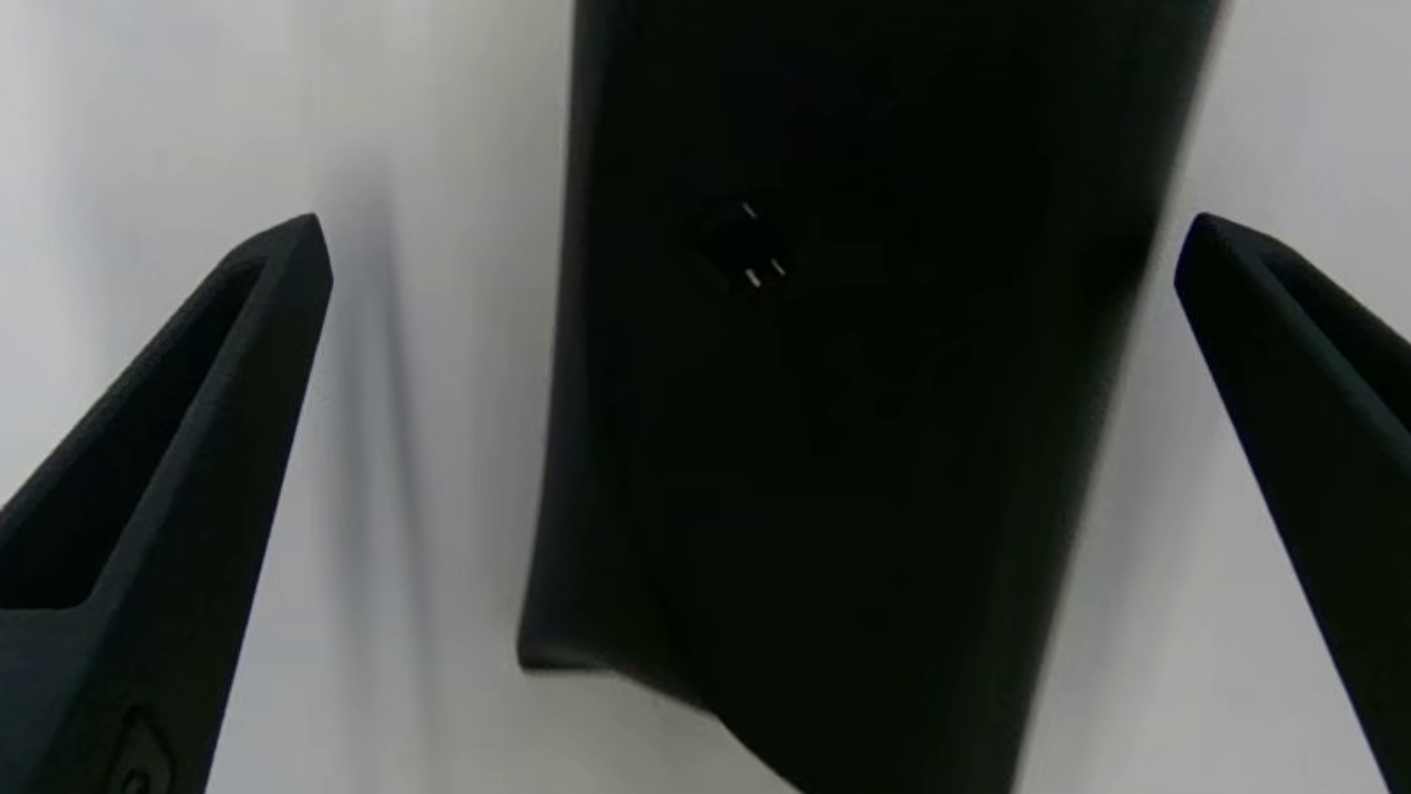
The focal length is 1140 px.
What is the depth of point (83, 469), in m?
0.085
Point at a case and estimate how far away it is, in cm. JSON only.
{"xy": [911, 4], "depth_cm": 10.6}
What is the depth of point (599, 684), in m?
0.183
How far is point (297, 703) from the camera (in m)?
0.181
